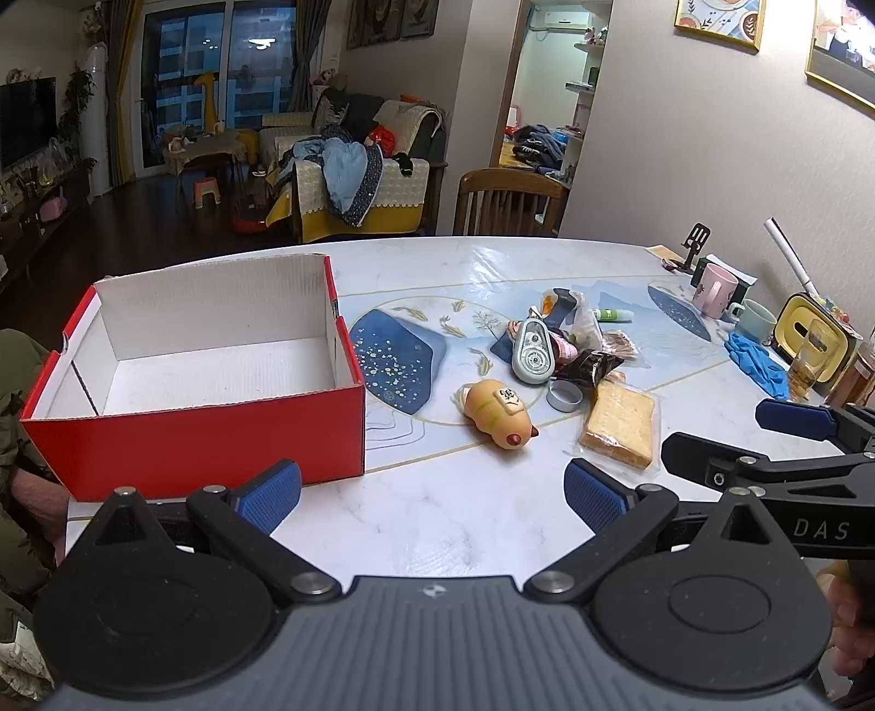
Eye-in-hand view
<question>Give a pixel on the tan toy, and its distance along the optical axis in cm.</question>
<answer>x=498, y=414, 37cm</answer>
<question>Give a pixel on a marble-patterned table, and its distance along the optical axis in cm.</question>
<answer>x=438, y=520, 32cm</answer>
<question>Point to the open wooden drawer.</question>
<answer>This photo doesn't show any open wooden drawer.</answer>
<question>I want to know how far the dark wrapper at x=594, y=365 is from the camera. No need to be exact. Reply in plain English.</question>
<answer>About 44cm from the camera.</answer>
<question>Check whether the camera can see a wrapped bread slice.</question>
<answer>Yes.</answer>
